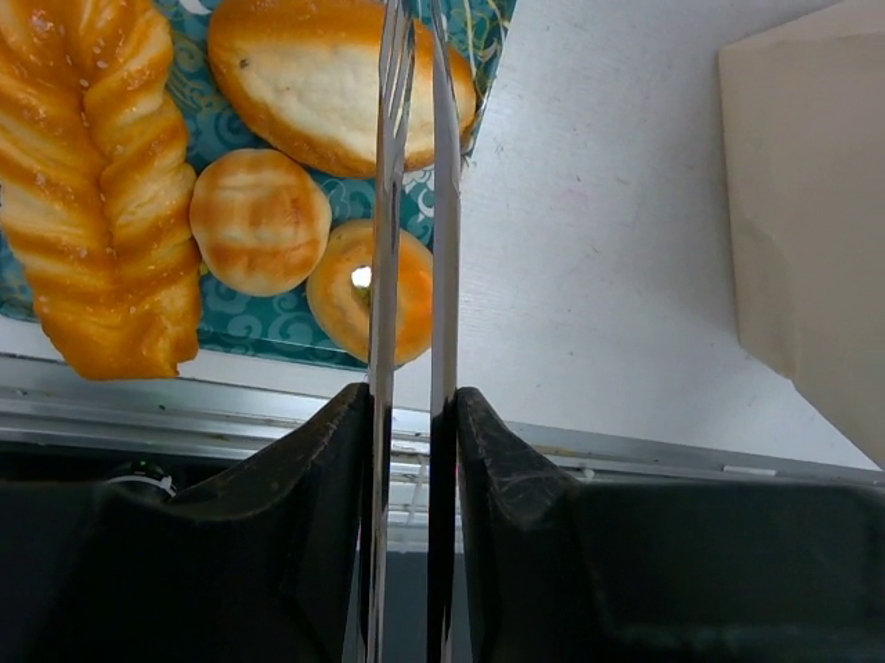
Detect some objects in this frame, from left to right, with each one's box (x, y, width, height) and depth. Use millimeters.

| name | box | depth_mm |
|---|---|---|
| braided bread loaf | [0, 0, 201, 378] | 286 |
| teal patterned tray | [0, 0, 516, 369] | 373 |
| round bread bun | [189, 149, 143, 148] | 288 |
| oval bread loaf | [209, 0, 268, 178] | 269 |
| round bread bun | [307, 220, 126, 145] | 338 |
| beige box | [719, 0, 166, 465] | 324 |

